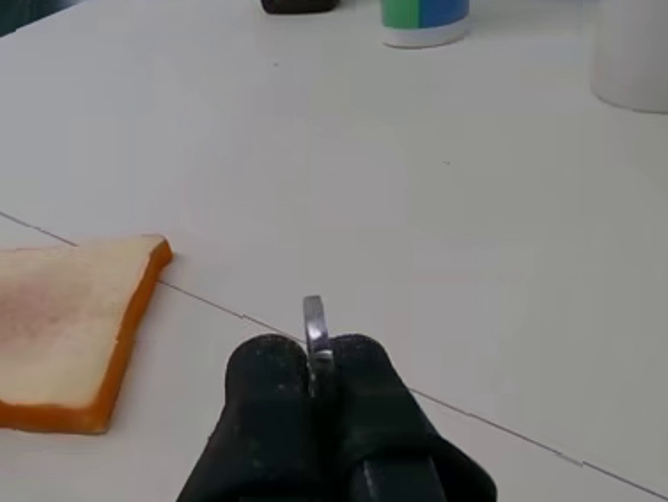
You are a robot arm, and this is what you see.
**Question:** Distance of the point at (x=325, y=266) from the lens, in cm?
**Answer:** roughly 30.2 cm

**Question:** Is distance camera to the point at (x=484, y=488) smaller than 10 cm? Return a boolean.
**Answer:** true

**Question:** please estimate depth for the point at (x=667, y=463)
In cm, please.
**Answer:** roughly 20.8 cm

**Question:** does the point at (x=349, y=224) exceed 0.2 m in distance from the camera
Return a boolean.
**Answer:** true

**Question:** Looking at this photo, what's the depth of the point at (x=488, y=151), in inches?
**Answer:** roughly 14.7 in

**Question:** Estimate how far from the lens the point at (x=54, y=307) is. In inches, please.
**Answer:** roughly 10.9 in

